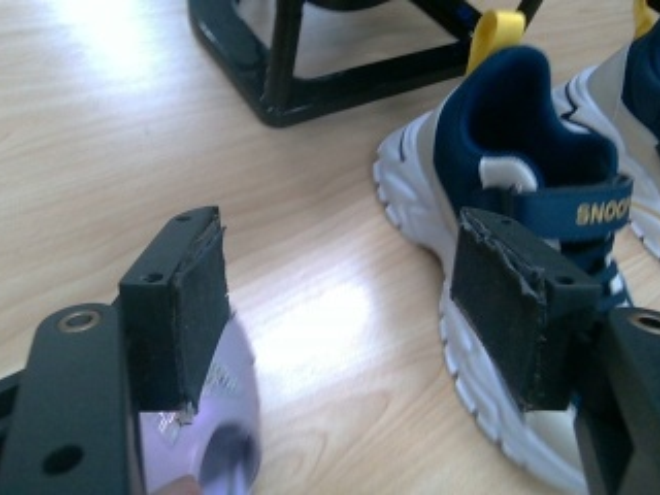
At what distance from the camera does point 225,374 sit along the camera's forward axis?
0.16 meters

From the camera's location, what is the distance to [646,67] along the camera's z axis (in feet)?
0.98

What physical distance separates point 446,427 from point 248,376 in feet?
0.34

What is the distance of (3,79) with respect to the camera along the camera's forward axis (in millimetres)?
278

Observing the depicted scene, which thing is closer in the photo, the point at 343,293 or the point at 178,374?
the point at 178,374

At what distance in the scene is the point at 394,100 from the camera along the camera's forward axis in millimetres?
350

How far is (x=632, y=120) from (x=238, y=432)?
0.32m

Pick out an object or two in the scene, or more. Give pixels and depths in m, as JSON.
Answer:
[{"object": "sandal", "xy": [225, 403], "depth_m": 0.154}, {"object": "sneaker", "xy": [504, 155], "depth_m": 0.196}]

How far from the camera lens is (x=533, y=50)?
0.730ft

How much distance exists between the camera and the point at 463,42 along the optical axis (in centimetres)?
39.8

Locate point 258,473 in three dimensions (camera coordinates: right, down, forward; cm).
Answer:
(-3.0, 9.5, 18.7)

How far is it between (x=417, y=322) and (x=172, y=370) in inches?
7.25

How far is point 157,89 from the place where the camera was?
0.30m

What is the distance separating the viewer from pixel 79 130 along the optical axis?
0.27 metres

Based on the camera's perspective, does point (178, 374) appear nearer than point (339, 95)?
Yes

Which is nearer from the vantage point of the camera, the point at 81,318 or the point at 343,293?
the point at 81,318

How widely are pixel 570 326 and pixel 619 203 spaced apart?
0.14 m

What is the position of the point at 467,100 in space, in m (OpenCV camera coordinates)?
(0.067, -0.073, 0.223)
